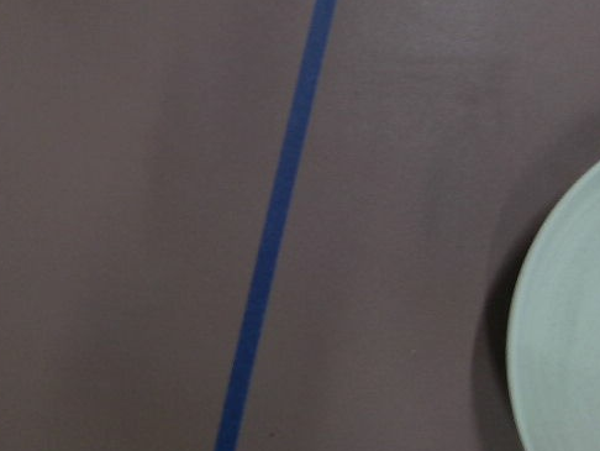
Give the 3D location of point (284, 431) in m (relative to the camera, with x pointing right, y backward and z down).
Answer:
(-0.007, -0.270, 0.099)

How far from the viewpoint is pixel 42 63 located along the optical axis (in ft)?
0.94

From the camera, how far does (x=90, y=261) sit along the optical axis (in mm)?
278

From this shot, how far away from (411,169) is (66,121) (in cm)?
17.2

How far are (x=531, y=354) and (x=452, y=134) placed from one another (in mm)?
110

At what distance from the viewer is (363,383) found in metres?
0.27

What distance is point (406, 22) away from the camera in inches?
11.15

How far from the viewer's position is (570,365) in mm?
261

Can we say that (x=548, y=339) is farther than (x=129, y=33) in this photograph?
No

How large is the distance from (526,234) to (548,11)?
0.359ft

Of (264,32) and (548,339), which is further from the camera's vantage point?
(264,32)

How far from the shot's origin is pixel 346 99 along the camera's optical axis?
0.922 ft

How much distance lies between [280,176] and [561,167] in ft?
0.44

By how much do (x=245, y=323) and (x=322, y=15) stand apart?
15.6cm

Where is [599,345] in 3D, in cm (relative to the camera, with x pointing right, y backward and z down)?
(13.9, -26.3, 5.6)

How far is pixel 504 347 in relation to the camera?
0.882ft

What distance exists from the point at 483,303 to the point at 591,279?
5.0 cm

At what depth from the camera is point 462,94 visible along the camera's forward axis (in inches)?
11.02

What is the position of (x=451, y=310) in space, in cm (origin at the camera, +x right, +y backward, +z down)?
(7.2, -27.1, 4.1)

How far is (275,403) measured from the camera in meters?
0.27

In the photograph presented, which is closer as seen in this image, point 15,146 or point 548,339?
point 548,339
